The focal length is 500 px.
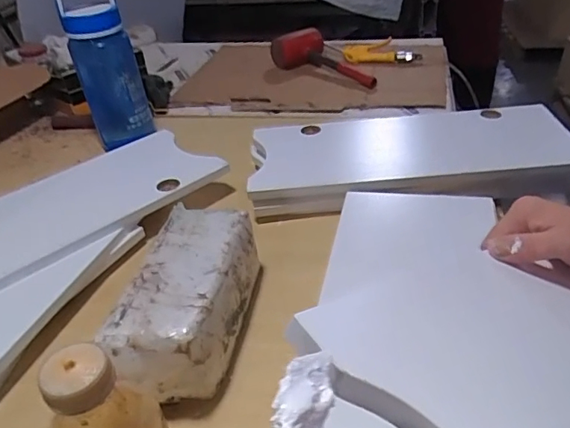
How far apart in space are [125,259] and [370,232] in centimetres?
33.9

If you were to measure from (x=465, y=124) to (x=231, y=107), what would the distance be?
542mm

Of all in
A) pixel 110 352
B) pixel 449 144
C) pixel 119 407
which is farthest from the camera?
pixel 449 144

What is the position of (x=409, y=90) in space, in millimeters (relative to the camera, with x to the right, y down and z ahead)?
(321, -319, 1266)

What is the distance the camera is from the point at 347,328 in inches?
25.12

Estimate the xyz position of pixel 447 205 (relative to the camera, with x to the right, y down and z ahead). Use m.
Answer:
(0.221, -0.012, 0.665)

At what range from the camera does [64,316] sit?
0.635 m

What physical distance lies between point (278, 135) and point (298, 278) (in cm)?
28.5

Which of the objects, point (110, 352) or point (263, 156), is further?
point (263, 156)

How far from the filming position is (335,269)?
649 millimetres

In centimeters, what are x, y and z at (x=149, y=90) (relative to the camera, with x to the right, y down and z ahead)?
(-31.4, -28.6, 118.6)

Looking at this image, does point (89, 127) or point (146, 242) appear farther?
point (89, 127)

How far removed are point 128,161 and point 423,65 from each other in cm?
81.7

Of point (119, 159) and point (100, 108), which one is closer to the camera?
point (119, 159)

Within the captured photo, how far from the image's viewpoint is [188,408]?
0.510m

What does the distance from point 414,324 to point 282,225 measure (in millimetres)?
246

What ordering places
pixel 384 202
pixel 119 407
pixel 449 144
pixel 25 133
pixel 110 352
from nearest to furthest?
pixel 119 407
pixel 110 352
pixel 384 202
pixel 449 144
pixel 25 133

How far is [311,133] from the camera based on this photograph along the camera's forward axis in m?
0.862

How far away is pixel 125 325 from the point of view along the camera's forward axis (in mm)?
484

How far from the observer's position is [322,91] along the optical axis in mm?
1222

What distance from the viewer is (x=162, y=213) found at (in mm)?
753

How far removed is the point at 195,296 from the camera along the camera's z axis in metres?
0.499

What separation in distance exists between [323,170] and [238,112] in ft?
1.232
